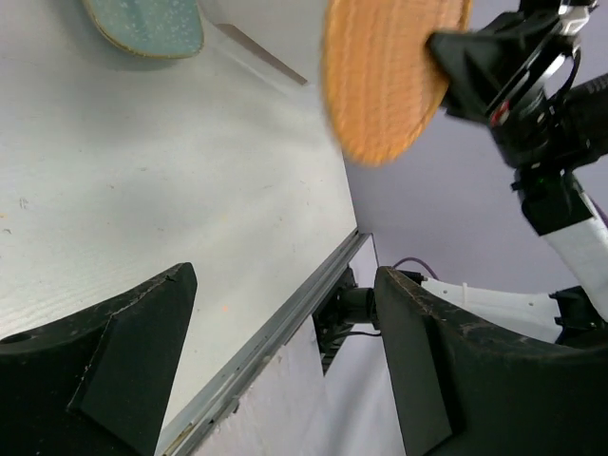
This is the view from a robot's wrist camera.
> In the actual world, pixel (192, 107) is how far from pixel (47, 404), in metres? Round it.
0.36 m
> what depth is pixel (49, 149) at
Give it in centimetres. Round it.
25 cm
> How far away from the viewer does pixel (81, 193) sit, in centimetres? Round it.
27 cm
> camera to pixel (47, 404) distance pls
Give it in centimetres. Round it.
6 cm
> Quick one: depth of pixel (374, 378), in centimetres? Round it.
83 cm
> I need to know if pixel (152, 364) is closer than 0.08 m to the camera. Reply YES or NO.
NO
